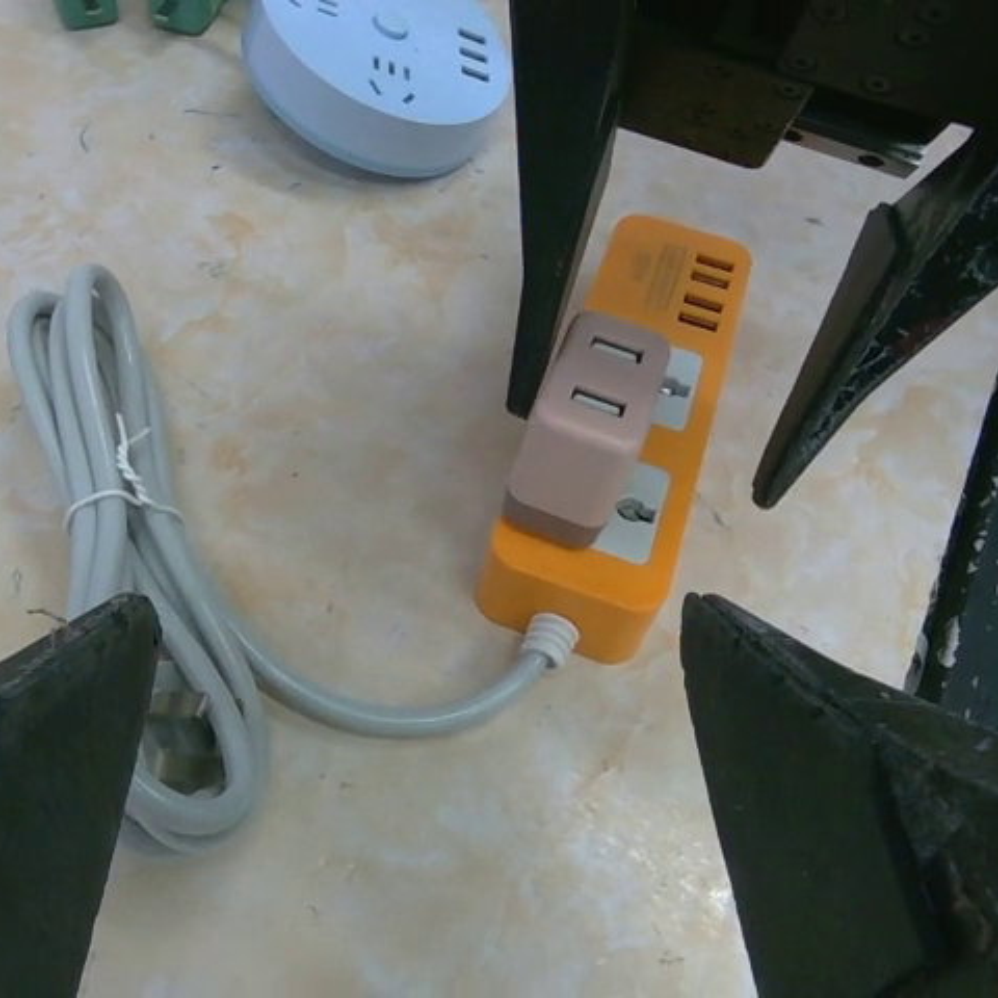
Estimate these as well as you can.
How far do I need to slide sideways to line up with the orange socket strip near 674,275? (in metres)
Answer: 0.09 m right
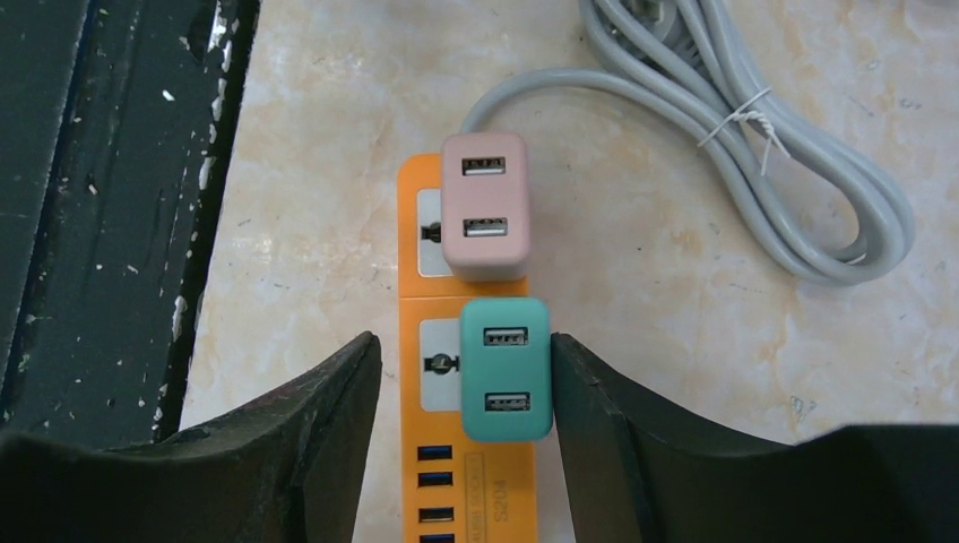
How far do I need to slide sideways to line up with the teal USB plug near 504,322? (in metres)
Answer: 0.01 m right
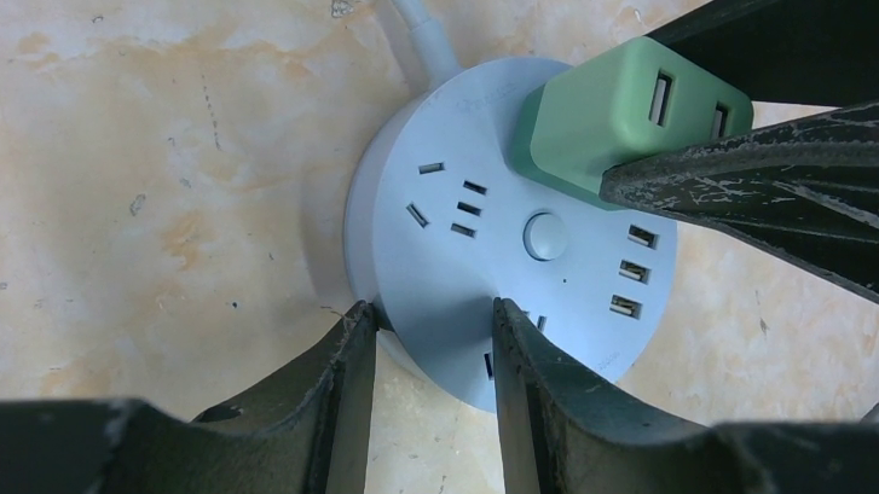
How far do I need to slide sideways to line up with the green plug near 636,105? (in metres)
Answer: 0.04 m right
